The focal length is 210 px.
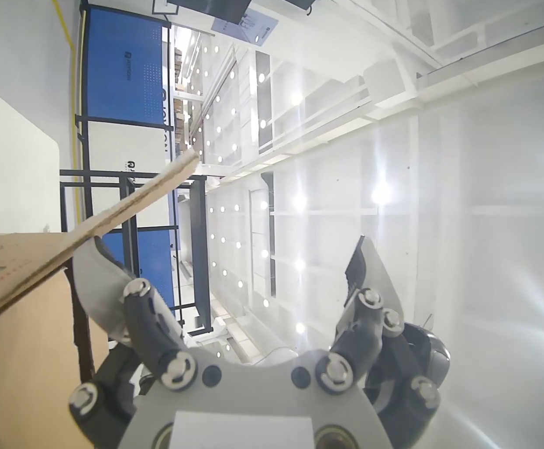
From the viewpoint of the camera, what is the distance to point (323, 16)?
2.975 m

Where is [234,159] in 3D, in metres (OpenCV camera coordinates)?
(-1.021, -1.763, 5.620)

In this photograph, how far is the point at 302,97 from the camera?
4709 mm

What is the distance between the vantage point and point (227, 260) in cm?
669.4

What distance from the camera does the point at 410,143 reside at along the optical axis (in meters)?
4.759

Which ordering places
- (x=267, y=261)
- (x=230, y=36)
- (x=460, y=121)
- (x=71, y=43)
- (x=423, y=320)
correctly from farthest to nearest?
(x=267, y=261), (x=423, y=320), (x=460, y=121), (x=230, y=36), (x=71, y=43)

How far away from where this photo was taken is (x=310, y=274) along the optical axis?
5267 mm

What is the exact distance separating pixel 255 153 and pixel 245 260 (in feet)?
10.378

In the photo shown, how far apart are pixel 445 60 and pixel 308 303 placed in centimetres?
560.1

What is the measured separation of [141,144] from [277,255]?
163.08 inches

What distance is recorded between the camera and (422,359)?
1.682ft

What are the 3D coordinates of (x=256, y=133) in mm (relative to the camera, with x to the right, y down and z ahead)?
(-398, -2335, 5370)

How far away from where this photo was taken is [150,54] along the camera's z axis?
2.605 m

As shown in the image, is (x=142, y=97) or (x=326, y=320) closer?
(x=142, y=97)

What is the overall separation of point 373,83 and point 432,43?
1207mm

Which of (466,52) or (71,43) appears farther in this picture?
(466,52)

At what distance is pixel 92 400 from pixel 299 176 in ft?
18.615

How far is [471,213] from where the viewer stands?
347.4 centimetres

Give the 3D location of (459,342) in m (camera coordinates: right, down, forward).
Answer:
(3.265, 2.039, 3.549)

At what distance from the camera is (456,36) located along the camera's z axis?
3177mm

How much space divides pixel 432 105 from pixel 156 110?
204.80 inches

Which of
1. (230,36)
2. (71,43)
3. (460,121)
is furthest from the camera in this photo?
(460,121)

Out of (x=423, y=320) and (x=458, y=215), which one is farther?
(x=423, y=320)
